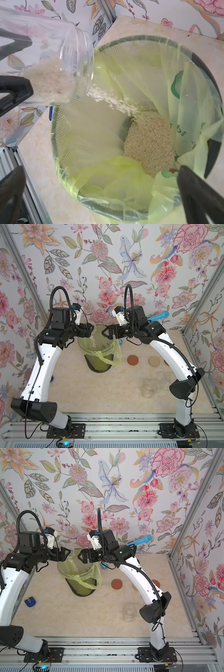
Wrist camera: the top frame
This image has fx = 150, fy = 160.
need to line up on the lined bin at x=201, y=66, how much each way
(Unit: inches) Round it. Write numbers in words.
Right: five inches, then up: one inch.
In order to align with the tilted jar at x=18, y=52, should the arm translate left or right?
Left.
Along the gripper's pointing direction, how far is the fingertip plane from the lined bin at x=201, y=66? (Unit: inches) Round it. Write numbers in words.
Four inches.
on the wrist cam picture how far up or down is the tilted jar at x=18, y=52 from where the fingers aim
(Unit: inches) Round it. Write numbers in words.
Up: two inches.
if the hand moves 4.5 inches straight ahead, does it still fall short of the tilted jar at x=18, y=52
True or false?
False.
